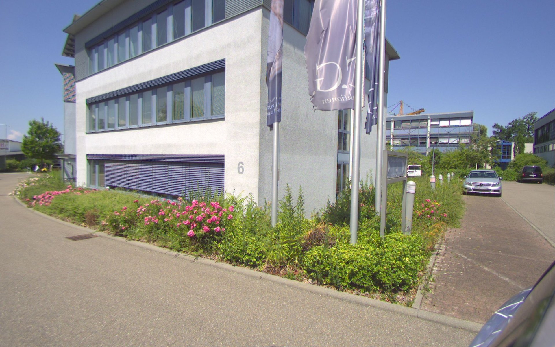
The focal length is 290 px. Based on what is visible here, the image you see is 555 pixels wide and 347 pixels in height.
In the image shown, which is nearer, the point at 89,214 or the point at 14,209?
the point at 89,214

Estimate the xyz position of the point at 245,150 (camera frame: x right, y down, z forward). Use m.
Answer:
(-0.93, -0.63, 9.40)

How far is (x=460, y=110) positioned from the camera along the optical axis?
1833 inches

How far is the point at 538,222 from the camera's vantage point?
7588 mm

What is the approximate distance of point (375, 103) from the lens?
18.6 ft

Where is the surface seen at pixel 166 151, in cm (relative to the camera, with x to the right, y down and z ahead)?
(-457, -74, 1216)

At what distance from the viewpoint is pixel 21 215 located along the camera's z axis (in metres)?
9.22

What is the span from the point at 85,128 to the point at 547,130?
6271 cm

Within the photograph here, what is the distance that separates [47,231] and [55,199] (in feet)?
10.2

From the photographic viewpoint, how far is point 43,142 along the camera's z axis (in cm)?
5106

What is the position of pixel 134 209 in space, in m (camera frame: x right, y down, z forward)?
(-3.45, 0.93, 7.11)

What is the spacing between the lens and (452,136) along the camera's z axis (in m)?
47.7

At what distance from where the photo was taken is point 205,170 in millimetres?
10798

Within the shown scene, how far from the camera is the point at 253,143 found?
9.17m

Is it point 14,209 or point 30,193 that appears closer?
point 14,209

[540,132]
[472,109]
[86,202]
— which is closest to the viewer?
[86,202]

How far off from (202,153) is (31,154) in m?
56.5

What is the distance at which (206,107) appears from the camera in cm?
1075

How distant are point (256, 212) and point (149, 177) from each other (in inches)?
332

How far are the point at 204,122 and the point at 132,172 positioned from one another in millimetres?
5967

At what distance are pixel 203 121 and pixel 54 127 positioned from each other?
58674 mm

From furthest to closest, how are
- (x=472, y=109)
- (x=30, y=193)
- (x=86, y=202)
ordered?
(x=472, y=109), (x=30, y=193), (x=86, y=202)

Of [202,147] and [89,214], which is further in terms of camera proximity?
[202,147]
